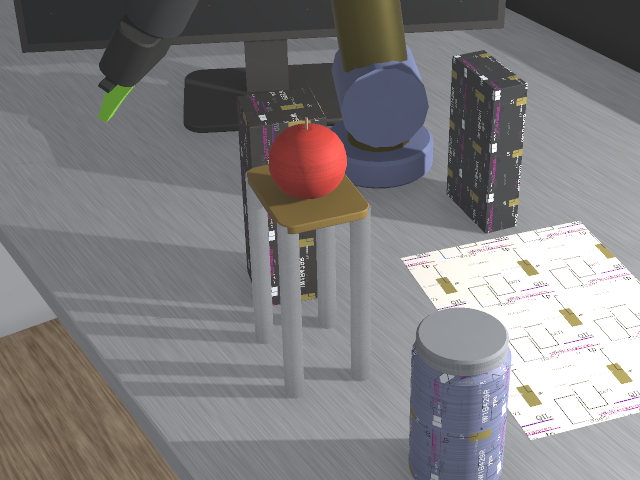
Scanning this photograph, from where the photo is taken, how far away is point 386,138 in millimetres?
1362

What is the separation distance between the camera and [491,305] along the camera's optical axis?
1.19 meters

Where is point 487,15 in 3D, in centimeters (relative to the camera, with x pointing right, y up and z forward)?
(21.3, 28.6, 154.1)

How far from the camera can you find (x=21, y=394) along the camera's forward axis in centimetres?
223.7

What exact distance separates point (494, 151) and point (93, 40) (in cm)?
55.9

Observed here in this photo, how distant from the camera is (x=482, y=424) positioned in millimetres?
929

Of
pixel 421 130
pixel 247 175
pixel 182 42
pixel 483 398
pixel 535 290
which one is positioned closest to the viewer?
pixel 483 398

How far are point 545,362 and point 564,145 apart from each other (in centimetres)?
42.5

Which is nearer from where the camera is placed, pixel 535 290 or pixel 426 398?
pixel 426 398

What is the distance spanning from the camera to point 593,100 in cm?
156.5

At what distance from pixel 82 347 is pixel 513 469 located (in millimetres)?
444

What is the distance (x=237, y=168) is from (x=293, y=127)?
44.0 centimetres

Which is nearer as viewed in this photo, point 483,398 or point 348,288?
point 483,398

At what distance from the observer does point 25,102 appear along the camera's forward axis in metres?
1.59

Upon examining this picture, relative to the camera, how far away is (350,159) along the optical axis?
4.522 ft

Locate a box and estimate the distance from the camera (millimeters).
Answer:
(486, 140), 1251 millimeters

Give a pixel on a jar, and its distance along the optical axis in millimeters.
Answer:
(459, 396), 910 millimeters

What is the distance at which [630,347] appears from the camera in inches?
44.63

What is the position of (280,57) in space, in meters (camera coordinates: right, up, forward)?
(-0.051, 0.235, 1.561)
